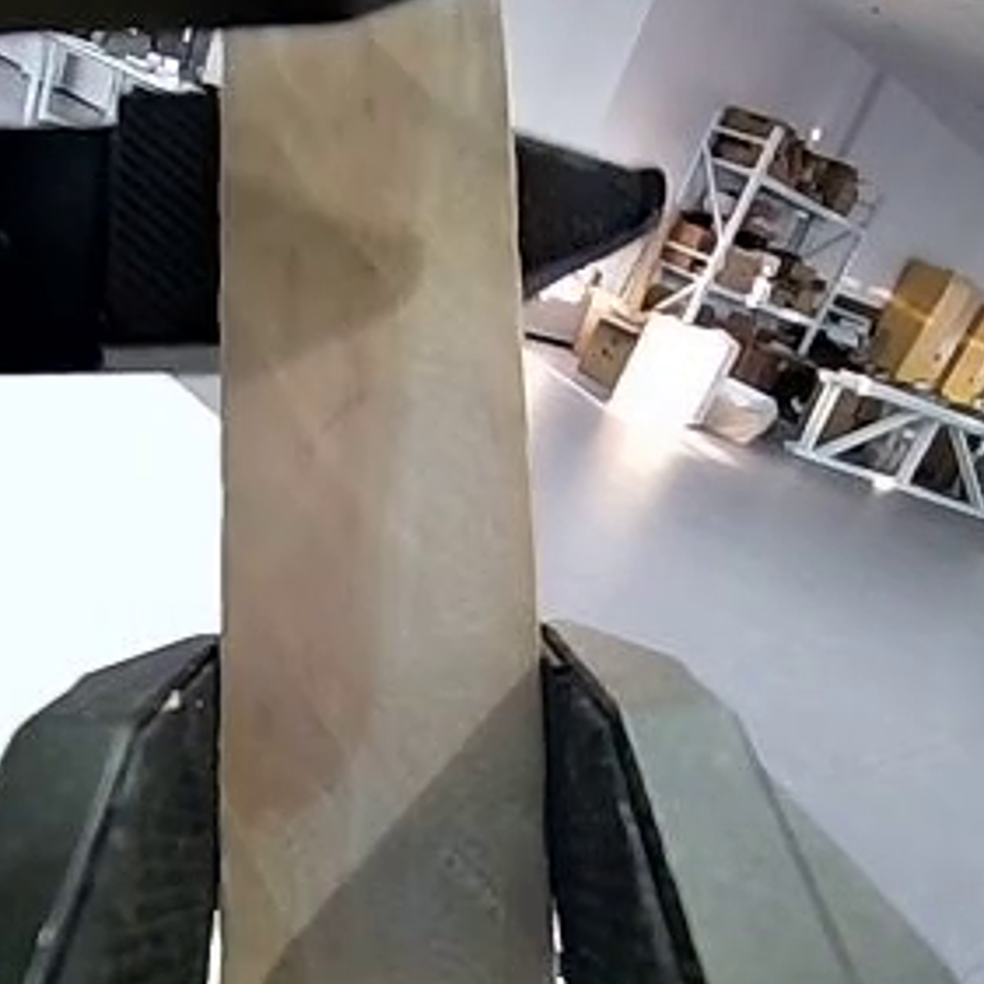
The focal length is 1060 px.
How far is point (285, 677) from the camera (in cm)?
9.5
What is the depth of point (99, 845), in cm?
6.7
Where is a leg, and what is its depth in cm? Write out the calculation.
Location: (383, 586)
Edge pixels: (221, 673), (536, 662)
Size in pixels = sqrt((536 - 221)^2 + (673 - 662)^2) = 315 px
Actual size: about 2.8 cm
Depth = focal length * actual size / size in pixels = 1060 * 2.8 / 315 = 9.4 cm
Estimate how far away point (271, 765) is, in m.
0.09
